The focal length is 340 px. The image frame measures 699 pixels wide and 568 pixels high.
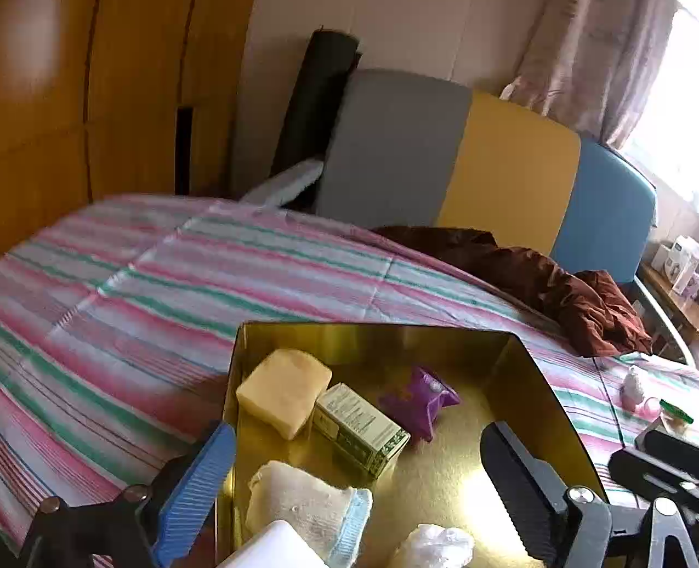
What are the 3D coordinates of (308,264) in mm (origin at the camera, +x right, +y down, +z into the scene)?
(-56, -27, 463)

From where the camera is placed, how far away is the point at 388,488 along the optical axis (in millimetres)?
218

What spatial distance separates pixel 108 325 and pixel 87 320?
3.5 cm

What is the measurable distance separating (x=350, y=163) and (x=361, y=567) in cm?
98.8

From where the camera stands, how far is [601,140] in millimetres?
866

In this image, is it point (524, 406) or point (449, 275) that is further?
point (449, 275)

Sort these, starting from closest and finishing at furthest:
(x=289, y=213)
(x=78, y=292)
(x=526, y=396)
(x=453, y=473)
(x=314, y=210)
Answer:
1. (x=453, y=473)
2. (x=526, y=396)
3. (x=78, y=292)
4. (x=289, y=213)
5. (x=314, y=210)

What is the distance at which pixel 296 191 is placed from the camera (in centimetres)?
83.9

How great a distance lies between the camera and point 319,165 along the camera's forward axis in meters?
0.994

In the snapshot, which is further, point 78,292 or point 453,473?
point 78,292

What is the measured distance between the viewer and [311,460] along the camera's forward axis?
0.750ft

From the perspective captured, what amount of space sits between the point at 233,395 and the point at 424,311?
264 mm

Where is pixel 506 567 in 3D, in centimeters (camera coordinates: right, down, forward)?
(11.8, 20.5, 16.4)

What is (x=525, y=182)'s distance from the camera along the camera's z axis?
88.0 centimetres

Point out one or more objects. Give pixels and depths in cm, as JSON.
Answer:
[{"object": "tray", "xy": [534, 379], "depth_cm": 27.8}, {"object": "green-and-white carton", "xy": [362, 431], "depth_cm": 22.4}, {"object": "yellow sponge block", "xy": [285, 392], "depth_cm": 23.9}, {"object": "purple foil packet", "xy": [422, 398], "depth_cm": 25.9}, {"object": "striped bedspread", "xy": [85, 296], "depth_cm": 33.0}]

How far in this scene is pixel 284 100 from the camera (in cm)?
119.0

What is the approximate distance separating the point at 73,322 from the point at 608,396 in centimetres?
68.6

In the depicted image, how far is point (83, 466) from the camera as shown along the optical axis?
0.564 feet
